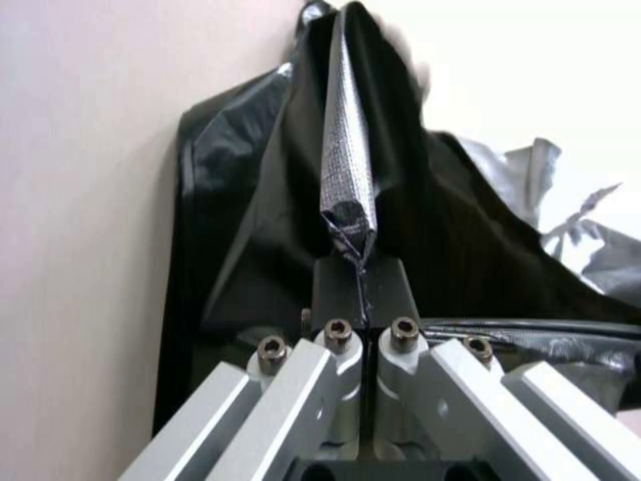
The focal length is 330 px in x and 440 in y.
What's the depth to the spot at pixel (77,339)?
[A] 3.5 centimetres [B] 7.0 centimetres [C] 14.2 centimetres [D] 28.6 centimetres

D

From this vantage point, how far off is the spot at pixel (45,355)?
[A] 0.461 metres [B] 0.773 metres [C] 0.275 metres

C

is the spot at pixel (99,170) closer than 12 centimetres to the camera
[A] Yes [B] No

B

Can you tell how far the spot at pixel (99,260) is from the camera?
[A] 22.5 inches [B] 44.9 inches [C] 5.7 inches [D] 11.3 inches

D

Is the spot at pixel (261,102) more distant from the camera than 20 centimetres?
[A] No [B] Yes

B

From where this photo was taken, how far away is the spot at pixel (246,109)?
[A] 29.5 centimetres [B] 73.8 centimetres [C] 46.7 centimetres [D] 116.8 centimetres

A

